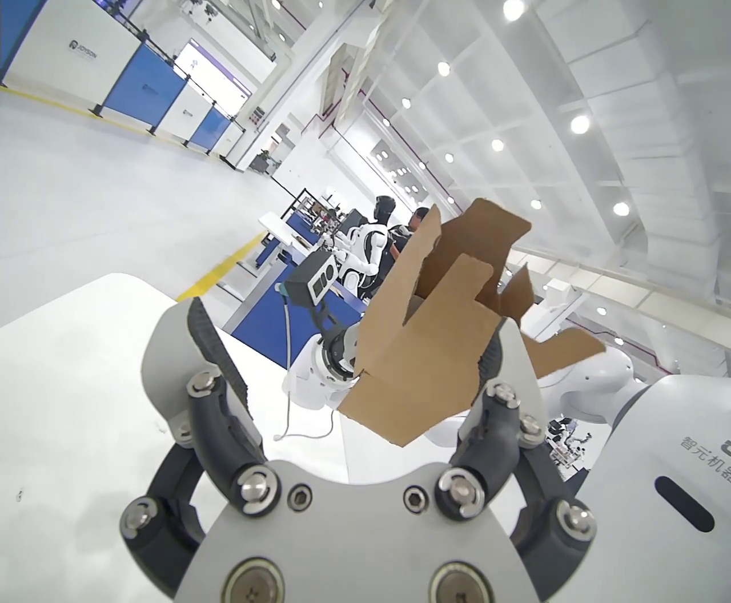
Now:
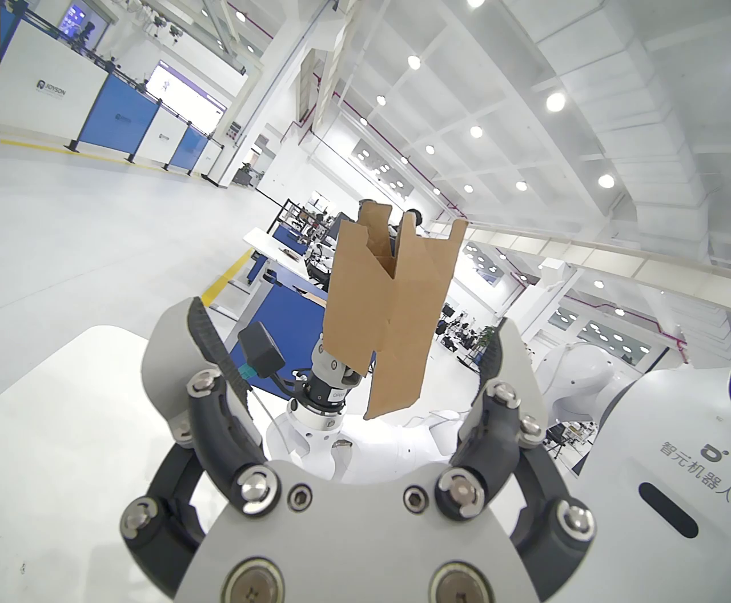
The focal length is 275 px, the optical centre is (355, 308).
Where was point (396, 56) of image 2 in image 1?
[426, 61]
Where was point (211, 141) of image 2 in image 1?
[233, 124]
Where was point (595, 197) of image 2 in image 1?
[609, 223]
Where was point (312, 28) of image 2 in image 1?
[346, 23]
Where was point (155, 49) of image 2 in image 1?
[187, 26]
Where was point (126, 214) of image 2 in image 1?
[142, 184]
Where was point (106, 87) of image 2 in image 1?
[137, 56]
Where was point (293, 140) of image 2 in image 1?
[314, 132]
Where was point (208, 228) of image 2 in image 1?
[221, 209]
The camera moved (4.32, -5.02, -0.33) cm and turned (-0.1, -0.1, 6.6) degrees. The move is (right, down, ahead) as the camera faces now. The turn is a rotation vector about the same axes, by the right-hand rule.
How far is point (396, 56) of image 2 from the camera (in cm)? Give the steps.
Match in image 1: (426, 61)
Lens distortion: too large to triangulate
Depth by eye ≈ 416.2 cm
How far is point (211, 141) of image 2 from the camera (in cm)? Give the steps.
Match in image 1: (233, 124)
Lens distortion: small
With the camera's turn undone = (233, 124) rotated by (0.1, 0.1, -6.6) degrees = (213, 139)
Disparity in x = 213 - 211 = 2 px, too small to triangulate
Depth by eye ≈ 545.1 cm
